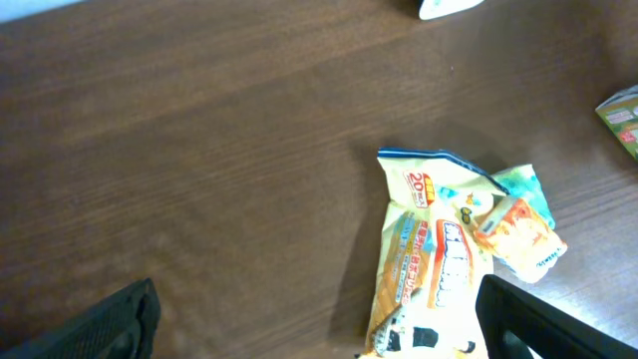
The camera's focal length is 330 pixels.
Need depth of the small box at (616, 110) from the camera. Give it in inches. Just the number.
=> 14.8
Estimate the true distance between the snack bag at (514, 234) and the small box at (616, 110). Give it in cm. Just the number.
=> 22.2
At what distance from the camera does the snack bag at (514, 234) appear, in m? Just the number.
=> 0.304
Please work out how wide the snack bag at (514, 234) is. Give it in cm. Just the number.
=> 7.4
